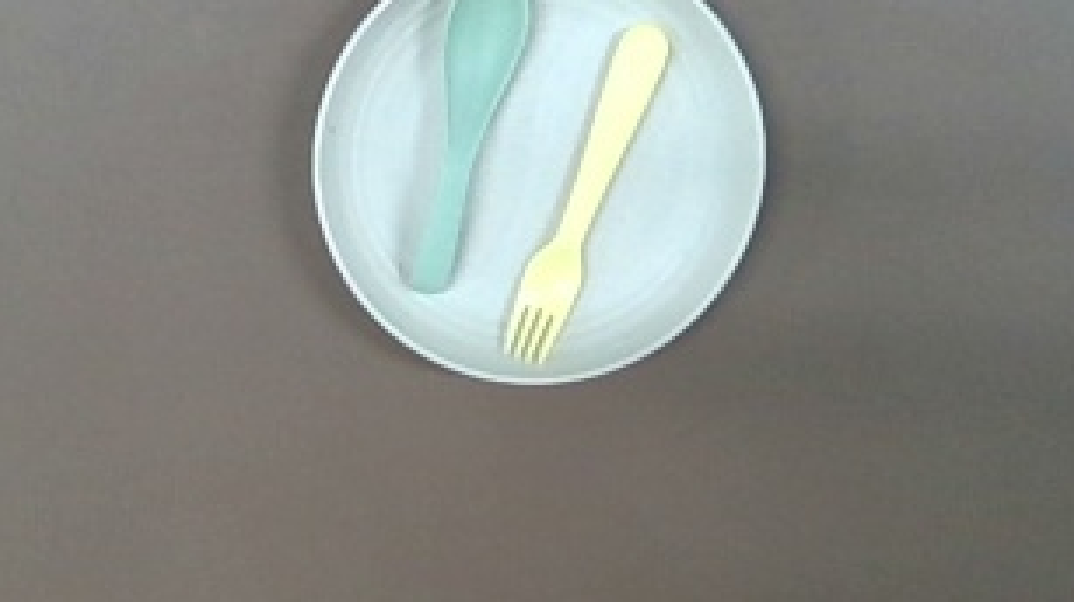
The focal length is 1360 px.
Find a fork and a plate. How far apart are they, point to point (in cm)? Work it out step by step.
Fork: pixel (641, 50), depth ≈ 60.3 cm
Plate: pixel (680, 215), depth ≈ 62.1 cm
Offset across the image ≈ 7.6 cm
Depth offset = 62.1 − 60.3 = 1.8 cm
Total distance = √(offset across the image² + depth offset²) = √(7.6² + 1.8²) = 7.8 cm
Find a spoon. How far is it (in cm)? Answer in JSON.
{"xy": [484, 40], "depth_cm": 59.9}
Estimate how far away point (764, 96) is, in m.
0.616
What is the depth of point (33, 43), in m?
0.616
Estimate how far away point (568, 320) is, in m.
0.628
